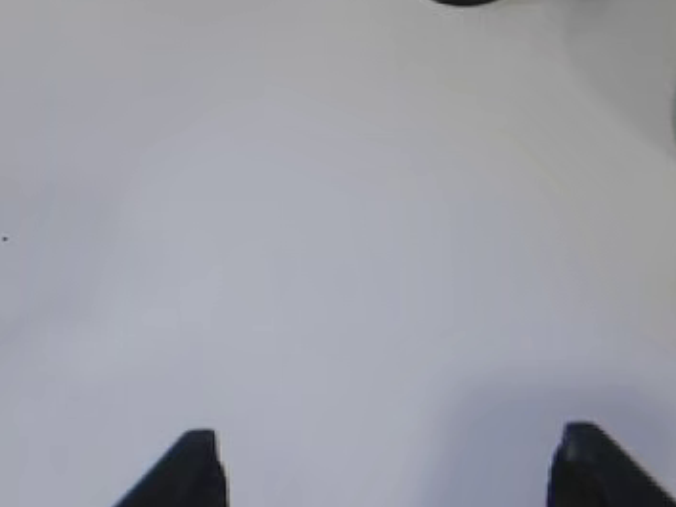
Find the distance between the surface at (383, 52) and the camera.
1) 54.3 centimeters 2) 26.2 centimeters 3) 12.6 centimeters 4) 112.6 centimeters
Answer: 1)
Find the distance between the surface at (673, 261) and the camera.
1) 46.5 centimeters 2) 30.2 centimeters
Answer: 1)
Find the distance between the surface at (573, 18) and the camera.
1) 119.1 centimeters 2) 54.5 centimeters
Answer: 2)
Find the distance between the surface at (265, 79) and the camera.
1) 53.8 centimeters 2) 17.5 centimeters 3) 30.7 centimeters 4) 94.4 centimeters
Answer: 1)
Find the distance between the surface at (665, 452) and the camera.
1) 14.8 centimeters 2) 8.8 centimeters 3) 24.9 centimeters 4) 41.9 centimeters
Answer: 4)
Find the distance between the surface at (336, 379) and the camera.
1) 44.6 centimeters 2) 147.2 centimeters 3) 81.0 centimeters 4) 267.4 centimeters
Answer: 1)
